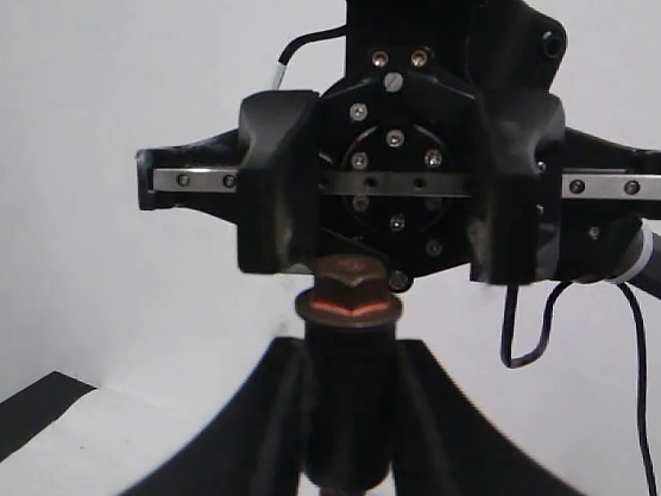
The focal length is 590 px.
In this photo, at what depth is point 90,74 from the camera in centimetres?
72.0

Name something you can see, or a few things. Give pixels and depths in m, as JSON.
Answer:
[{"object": "held sleeve", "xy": [346, 402], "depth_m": 0.104}, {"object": "held bolt", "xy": [348, 295], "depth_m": 0.104}]

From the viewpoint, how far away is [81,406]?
80.0 centimetres

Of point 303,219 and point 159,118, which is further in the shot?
point 159,118

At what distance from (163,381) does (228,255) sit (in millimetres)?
218

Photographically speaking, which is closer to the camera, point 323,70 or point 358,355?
point 358,355

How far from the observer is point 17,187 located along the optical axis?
0.788m

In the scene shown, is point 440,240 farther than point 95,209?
No

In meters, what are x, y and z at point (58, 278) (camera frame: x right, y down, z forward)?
(-0.373, 0.042, 0.819)

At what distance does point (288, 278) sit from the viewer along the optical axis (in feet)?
2.495

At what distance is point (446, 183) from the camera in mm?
177

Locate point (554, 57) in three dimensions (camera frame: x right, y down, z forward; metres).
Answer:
(0.086, -0.073, 0.223)

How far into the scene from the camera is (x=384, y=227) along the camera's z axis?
19.1 cm

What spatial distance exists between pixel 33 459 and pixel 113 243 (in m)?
0.270

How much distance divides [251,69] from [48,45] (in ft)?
0.854

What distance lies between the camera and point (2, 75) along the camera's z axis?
2.436ft

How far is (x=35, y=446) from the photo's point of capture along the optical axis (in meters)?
0.707

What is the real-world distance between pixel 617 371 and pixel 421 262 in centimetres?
60.5
